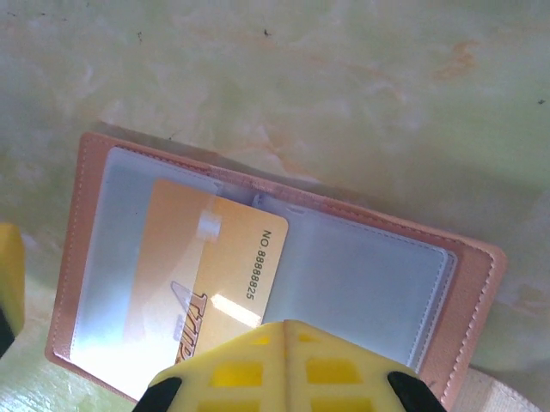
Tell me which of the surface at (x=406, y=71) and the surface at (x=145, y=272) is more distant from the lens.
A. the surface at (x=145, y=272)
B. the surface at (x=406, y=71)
A.
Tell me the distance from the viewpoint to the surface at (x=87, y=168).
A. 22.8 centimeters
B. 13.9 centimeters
B.
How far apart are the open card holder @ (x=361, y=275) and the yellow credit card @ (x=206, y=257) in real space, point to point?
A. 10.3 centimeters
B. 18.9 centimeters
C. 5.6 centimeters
C.
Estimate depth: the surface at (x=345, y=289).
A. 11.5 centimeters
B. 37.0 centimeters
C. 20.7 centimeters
A.
